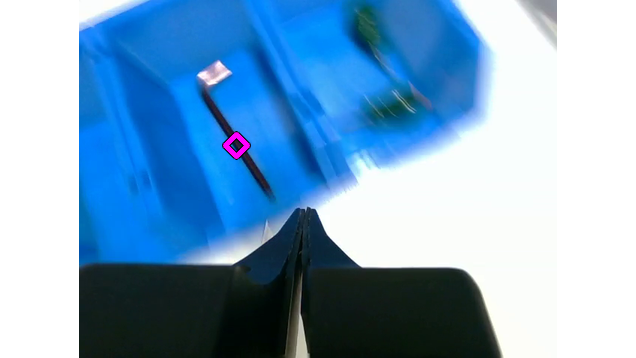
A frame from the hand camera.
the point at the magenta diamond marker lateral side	Left
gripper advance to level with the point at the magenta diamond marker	0.18 m
